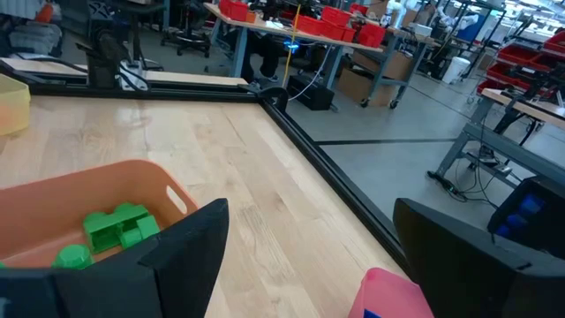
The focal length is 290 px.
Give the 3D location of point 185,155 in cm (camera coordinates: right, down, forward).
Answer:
(-17.3, -0.7, 50.2)

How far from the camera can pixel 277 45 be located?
127.55 inches

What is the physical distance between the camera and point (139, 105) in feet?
2.00

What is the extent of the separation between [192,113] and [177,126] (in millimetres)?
78

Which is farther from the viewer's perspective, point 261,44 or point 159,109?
point 261,44

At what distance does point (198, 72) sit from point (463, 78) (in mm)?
5224

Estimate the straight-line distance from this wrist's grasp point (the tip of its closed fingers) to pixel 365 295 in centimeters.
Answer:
23.5

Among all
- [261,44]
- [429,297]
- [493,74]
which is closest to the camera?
[429,297]

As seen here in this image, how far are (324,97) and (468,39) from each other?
345.8 centimetres

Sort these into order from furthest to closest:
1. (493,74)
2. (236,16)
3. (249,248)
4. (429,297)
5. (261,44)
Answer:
(493,74) > (261,44) > (236,16) > (249,248) > (429,297)

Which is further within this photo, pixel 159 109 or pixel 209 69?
pixel 209 69

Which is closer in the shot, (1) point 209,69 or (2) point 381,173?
(2) point 381,173

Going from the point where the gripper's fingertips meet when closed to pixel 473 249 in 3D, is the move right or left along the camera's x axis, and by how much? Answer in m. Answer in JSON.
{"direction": "right", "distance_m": 0.034}

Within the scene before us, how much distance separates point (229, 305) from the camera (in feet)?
0.99

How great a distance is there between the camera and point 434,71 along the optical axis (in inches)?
221.20

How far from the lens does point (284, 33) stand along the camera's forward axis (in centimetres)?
250.4

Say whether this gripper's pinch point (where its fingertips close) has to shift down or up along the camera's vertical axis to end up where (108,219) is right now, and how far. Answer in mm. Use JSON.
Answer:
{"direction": "down", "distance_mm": 47}

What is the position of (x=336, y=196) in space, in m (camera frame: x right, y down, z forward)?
(0.096, 0.066, 0.514)

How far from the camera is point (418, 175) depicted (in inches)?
97.60

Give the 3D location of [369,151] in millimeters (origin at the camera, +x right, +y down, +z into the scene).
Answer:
(796, -80, 2635)

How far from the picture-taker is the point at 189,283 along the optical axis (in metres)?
0.07

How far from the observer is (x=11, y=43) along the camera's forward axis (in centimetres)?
211.0

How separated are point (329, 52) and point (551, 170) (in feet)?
7.55

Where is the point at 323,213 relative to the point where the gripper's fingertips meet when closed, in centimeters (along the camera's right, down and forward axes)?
(5.5, 6.9, 35.7)

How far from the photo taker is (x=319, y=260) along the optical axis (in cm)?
38.5

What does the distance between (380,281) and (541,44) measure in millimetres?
5510

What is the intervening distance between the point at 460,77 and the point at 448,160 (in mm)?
3973
